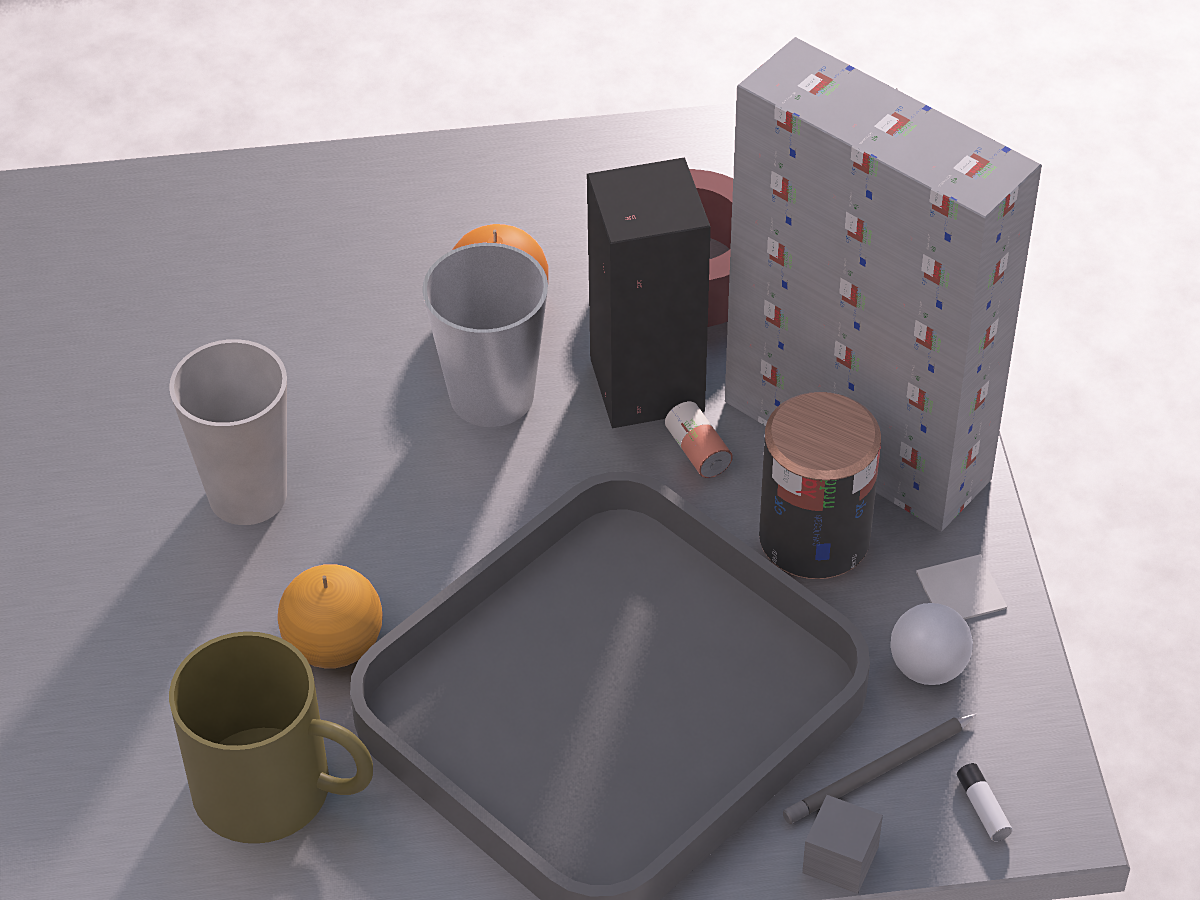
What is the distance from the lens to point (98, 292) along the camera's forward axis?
190.7 centimetres

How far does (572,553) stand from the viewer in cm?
174.1

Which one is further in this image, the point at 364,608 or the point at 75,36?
the point at 75,36

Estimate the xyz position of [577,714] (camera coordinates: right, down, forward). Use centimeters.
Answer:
(-1.4, 16.7, 165.6)

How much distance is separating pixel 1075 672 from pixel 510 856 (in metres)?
1.221

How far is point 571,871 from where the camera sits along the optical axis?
158.1cm

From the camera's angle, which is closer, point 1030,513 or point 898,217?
point 898,217

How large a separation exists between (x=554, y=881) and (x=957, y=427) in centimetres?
39.3

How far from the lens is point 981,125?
3199 millimetres

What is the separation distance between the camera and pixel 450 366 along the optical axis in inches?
69.90

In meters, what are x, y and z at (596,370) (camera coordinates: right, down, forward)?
(-0.002, -0.056, 1.838)

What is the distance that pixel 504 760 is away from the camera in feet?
5.360

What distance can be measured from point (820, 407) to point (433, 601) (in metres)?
0.277

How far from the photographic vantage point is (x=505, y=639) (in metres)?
1.695

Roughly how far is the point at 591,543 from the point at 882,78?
1638 millimetres

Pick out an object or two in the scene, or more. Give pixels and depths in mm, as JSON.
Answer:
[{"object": "cup", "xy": [487, 357], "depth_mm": 1750}, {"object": "battery", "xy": [984, 802], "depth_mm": 1597}]

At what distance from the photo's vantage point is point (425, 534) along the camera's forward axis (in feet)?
5.762

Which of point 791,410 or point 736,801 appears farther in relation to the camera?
point 791,410
